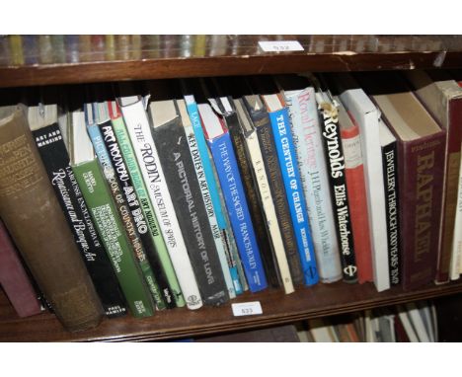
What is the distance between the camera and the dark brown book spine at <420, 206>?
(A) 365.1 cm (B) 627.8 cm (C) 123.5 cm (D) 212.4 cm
(C) 123.5 cm
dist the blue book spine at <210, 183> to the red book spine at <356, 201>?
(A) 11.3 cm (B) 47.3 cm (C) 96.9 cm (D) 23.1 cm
(D) 23.1 cm
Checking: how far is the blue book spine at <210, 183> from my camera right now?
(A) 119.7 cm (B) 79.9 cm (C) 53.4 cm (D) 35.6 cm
(A) 119.7 cm
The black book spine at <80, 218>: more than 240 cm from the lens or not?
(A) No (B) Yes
(A) No
